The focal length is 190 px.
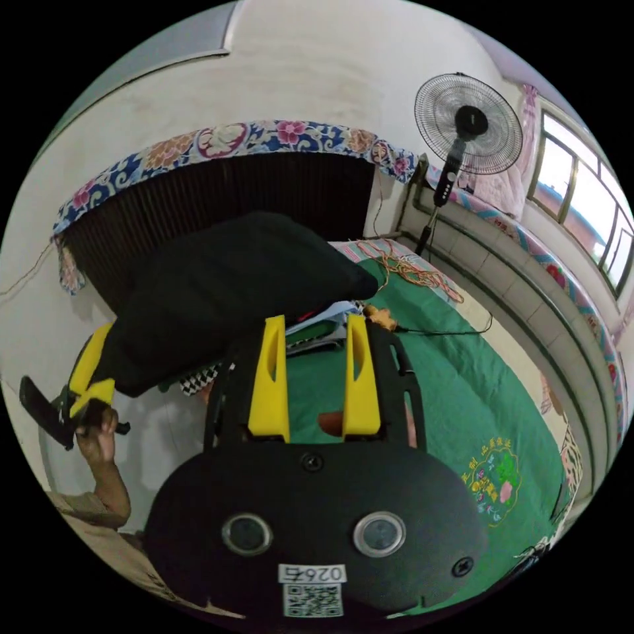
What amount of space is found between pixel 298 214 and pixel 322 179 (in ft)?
0.795

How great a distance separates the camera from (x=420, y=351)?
25.43 inches

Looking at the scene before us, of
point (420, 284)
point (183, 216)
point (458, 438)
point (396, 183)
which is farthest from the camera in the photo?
point (396, 183)

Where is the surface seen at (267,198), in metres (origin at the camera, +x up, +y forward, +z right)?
(0.604, 0.787, -0.258)

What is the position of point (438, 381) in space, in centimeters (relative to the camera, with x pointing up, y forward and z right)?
(-21.7, 56.4, 42.1)

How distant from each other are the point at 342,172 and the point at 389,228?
0.994 metres

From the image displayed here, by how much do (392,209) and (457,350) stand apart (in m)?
1.478

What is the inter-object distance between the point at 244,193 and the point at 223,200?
0.330 feet

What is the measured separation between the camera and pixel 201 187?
579mm

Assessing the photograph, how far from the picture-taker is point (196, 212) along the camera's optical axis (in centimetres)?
64.0

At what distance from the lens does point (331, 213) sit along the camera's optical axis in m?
1.052

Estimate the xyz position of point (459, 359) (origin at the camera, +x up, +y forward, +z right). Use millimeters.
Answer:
(-158, 617, 562)

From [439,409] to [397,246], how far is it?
107.6cm

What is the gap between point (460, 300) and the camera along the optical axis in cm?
83.9

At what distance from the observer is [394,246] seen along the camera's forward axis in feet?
3.837

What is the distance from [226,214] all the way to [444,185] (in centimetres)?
133.3

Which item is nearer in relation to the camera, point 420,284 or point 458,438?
point 458,438

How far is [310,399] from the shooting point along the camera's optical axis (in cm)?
52.0

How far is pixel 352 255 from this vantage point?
3.381ft

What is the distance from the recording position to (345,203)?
3.451 ft

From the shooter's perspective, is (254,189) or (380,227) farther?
(380,227)

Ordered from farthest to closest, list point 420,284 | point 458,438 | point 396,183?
point 396,183
point 420,284
point 458,438

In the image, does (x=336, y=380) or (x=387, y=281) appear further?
(x=387, y=281)
